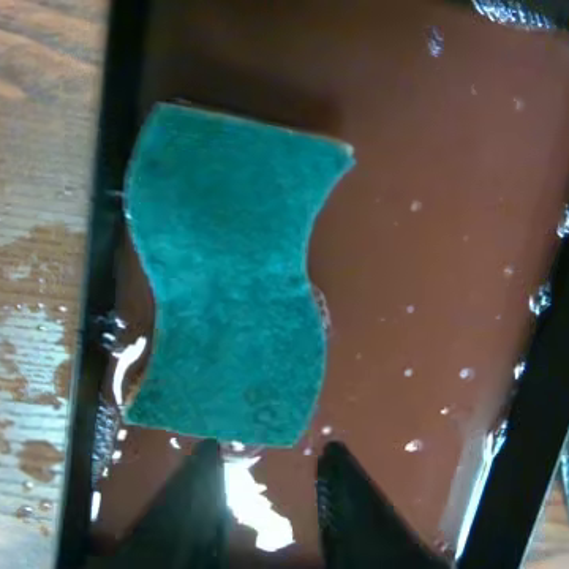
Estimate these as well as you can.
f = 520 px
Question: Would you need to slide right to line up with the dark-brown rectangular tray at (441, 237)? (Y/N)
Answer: Y.

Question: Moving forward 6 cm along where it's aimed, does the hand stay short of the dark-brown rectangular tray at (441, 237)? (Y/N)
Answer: Y.

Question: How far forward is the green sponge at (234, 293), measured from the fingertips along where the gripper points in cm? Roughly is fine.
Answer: 9 cm ahead.

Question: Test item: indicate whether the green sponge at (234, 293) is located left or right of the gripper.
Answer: Pretty sure it's left.

